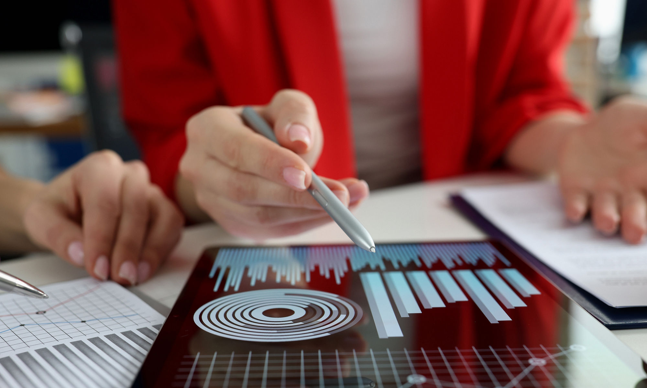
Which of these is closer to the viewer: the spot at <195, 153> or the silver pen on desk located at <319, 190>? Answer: silver pen on desk located at <319, 190>
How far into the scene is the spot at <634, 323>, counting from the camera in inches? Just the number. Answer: 16.0
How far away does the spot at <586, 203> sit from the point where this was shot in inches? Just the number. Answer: 24.0
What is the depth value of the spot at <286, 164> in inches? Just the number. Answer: 17.5
